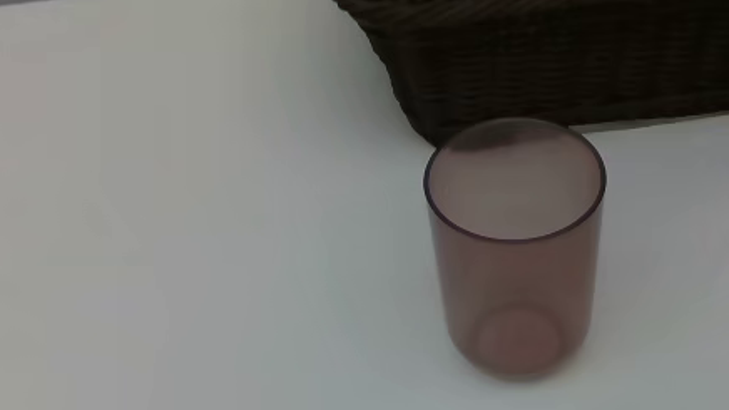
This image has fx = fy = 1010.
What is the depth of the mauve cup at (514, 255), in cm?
41.1
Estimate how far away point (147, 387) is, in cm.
43.9
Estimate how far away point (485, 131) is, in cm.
39.0
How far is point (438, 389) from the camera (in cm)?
43.5
